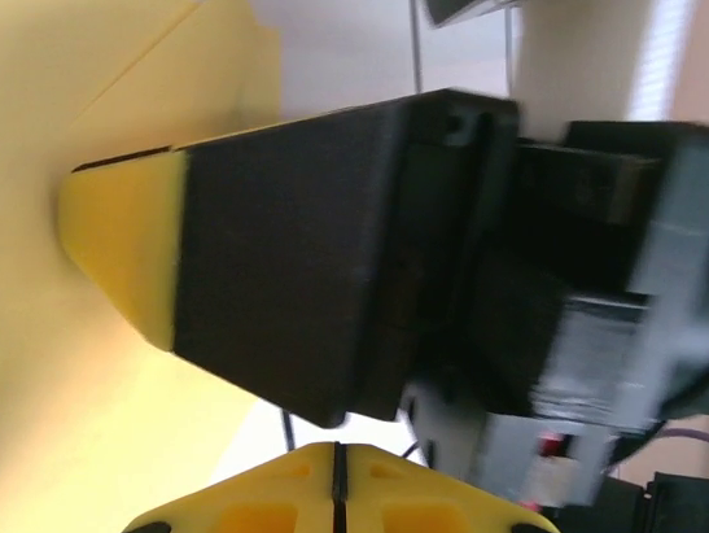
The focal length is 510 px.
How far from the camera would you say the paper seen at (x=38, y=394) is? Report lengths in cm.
I'd estimate 10.5 centimeters.
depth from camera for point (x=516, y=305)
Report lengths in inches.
Roughly 3.1 inches from the viewpoint.
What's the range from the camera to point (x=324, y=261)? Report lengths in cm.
The depth is 8.2 centimeters.
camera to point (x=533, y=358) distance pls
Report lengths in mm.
About 72 millimeters from the camera.
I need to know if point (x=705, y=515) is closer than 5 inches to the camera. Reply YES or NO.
NO
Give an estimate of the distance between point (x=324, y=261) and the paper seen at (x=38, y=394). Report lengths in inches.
2.9 inches or so.
